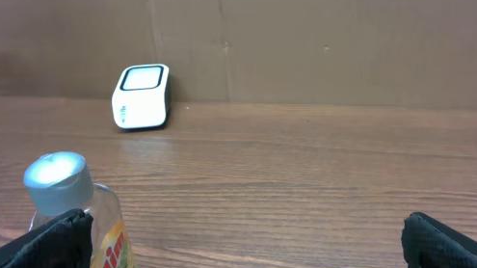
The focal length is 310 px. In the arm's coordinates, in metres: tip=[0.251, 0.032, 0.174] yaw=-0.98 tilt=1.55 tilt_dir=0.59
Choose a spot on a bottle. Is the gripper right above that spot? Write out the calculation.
Bottle: at (62, 189)
Where the gripper would land: below the picture
Error right in the picture ≈ -0.106 m
Error up in the picture ≈ 0.063 m
Picture right, in the arm's axes = (cos(yaw), sin(yaw)) = (cos(-0.98), sin(-0.98)) = (0.557, -0.830)
Picture up, in the arm's axes = (-sin(yaw), cos(yaw)) = (0.830, 0.557)
Move = error right × picture right + error up × picture up = -0.106 × (0.557, -0.830) + 0.063 × (0.830, 0.557) = (-0.007, 0.123) m
Goal = tip + move = (0.251, 0.032) + (-0.007, 0.123) = (0.244, 0.155) m
Length of the move = √((-0.007)² + 0.123²) = 0.123 m
Lined up (within 0.02 m)? 0.123 ≥ 0.02, so no
